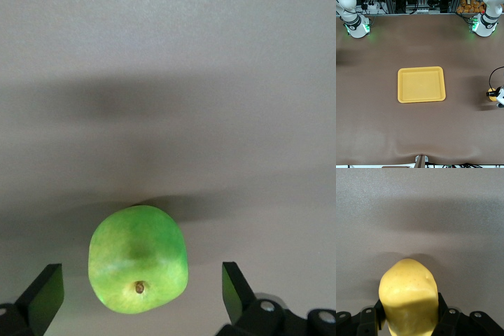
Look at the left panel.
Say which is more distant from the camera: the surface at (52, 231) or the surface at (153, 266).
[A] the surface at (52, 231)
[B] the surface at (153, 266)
[A]
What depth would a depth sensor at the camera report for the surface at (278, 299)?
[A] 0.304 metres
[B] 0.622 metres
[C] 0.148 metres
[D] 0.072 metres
[A]
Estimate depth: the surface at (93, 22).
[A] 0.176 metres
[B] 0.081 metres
[A]
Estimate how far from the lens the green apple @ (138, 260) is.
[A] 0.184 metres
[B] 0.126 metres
[A]
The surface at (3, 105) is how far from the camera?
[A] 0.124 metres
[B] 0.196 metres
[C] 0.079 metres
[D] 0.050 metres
[B]
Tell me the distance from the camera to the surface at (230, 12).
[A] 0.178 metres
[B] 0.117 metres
[A]
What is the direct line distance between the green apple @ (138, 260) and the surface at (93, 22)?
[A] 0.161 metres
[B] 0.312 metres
[A]
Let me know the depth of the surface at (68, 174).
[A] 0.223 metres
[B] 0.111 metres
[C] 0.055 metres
[A]
